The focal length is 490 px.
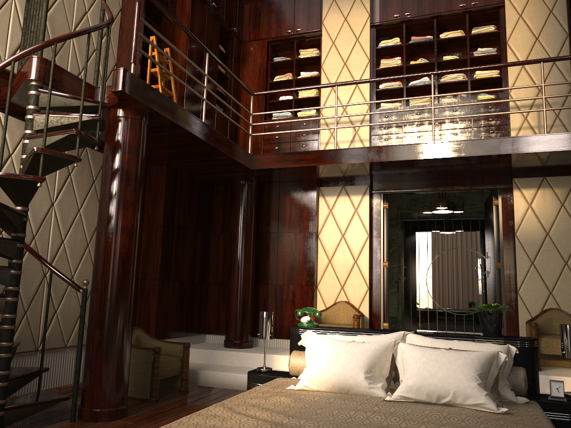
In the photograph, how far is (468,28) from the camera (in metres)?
5.94

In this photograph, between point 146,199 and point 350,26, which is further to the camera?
point 350,26

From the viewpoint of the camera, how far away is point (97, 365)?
3.36 m

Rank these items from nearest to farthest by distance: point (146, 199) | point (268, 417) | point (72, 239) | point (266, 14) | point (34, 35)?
point (268, 417)
point (34, 35)
point (72, 239)
point (146, 199)
point (266, 14)

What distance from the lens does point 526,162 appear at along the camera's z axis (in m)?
4.76

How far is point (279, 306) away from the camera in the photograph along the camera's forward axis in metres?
5.69

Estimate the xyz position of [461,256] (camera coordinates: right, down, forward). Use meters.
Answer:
(2.50, 0.60, 7.00)

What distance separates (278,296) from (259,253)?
553 millimetres

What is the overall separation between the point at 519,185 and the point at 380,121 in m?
1.68

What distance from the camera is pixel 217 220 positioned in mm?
6137

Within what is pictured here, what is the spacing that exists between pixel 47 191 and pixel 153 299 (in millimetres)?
1576

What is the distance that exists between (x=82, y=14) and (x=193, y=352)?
3.48 metres

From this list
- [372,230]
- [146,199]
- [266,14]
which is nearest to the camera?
[146,199]

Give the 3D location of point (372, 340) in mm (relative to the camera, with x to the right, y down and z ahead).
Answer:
(518, 757, 2953)

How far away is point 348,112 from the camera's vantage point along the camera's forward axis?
232 inches

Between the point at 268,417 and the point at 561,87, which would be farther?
the point at 561,87

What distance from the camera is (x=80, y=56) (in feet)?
14.5

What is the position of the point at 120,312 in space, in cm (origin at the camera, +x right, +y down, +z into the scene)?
(-115, 69, 345)

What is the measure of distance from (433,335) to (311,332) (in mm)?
840

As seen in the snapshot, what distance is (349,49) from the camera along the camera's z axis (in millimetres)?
6009

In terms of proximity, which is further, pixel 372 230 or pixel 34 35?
pixel 372 230

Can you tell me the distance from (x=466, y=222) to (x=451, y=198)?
0.47 meters

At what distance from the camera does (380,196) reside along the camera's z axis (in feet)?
18.8
